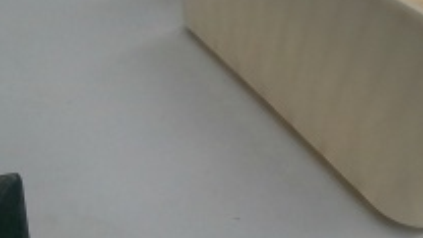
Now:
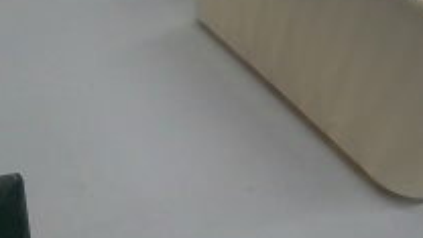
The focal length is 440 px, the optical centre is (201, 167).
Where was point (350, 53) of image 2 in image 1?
[346, 69]
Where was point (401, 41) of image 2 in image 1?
[402, 58]
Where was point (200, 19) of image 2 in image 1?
[188, 27]
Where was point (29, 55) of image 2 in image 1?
[4, 70]
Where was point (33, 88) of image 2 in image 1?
[6, 106]
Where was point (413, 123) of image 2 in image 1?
[416, 148]
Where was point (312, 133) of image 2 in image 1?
[306, 152]
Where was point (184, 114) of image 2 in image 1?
[167, 133]
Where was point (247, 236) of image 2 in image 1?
out of view
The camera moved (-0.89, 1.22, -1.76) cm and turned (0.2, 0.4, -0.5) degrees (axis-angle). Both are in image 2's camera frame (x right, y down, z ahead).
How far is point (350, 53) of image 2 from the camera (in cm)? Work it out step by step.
In image 1: (346, 69)
Lens distortion: small
Corrected for the turn = (346, 69) rotated by (-0.2, -0.4, 0.5) degrees = (343, 72)
Disparity in y = 72 − 53 = 19 px
Pixels from centre = 72 − 167 = -95 px
Depth = (focal length × move down − pixels from centre × move ahead) ÷ disparity = (440 × 1.22 − (-95) × (-1.76)) ÷ 19 = (536.8 − 167.2) ÷ 19 = 369.6 ÷ 19 = 19.5 cm
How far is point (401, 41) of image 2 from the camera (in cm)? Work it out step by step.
In image 1: (402, 58)
Lens distortion: small
Corrected for the turn = (402, 58) rotated by (-0.2, -0.4, 0.5) degrees = (399, 62)
Disparity in y = 62 − 41 = 21 px
Pixels from centre = 62 − 167 = -105 px
Depth = (focal length × move down − pixels from centre × move ahead) ÷ disparity = (440 × 1.22 − (-105) × (-1.76)) ÷ 21 = (536.8 − 184.8) ÷ 21 = 352 ÷ 21 = 16.8 cm
